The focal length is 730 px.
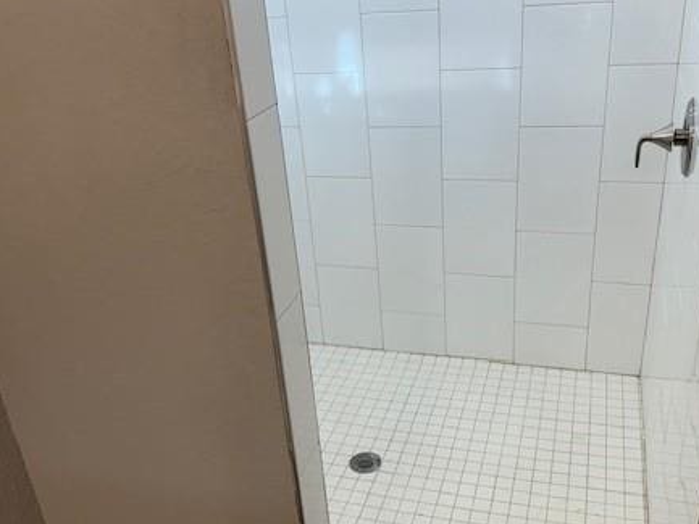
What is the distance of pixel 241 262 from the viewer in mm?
1197

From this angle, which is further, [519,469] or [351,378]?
[351,378]

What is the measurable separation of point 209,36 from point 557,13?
1336 millimetres

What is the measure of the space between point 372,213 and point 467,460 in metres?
0.89

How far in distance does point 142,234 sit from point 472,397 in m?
1.49

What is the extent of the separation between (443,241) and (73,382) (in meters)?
1.37

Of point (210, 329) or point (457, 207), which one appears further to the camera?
point (457, 207)

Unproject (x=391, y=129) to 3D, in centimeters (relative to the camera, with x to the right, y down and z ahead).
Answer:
(14, -42, 235)

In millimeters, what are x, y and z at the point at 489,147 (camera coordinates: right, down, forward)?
(437, -355, 2270)

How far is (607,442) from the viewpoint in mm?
2146

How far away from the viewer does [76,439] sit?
4.94 feet

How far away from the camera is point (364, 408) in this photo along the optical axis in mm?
2404

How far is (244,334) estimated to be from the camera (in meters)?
1.26

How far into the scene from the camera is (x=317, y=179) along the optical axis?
2.52 m

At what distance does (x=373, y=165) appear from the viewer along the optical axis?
7.95 ft

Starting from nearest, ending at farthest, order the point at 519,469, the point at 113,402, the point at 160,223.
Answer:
the point at 160,223 → the point at 113,402 → the point at 519,469

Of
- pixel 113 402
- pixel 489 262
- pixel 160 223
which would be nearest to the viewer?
pixel 160 223

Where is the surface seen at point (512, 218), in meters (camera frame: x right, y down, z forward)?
(0.53, -0.14, 2.34)

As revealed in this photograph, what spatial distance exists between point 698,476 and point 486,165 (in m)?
1.32

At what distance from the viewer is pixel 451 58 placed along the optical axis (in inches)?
86.7

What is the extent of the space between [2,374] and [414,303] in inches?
57.9

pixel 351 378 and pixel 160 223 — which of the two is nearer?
pixel 160 223

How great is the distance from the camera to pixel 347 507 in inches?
77.7
